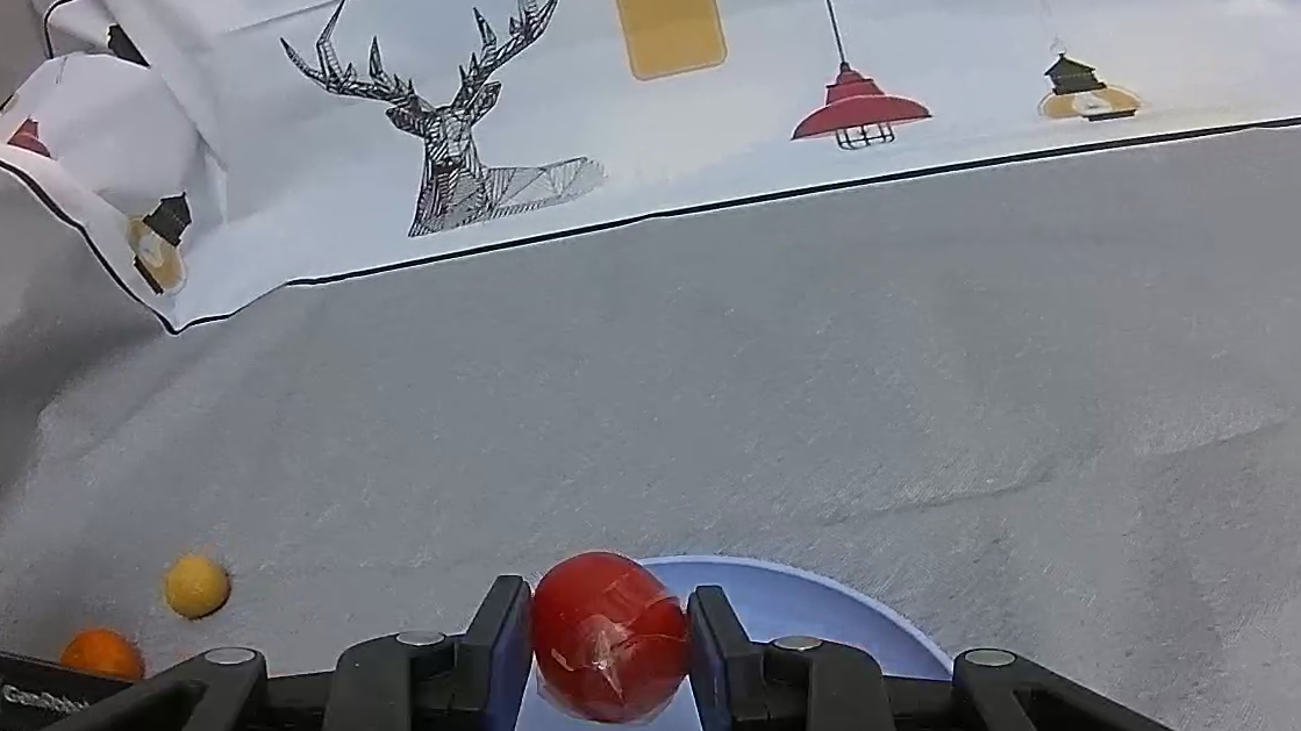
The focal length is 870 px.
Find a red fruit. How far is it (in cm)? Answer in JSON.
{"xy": [609, 633], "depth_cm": 13.5}
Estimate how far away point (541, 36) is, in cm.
51.5
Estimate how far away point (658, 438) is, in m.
0.342
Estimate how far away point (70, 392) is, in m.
0.443
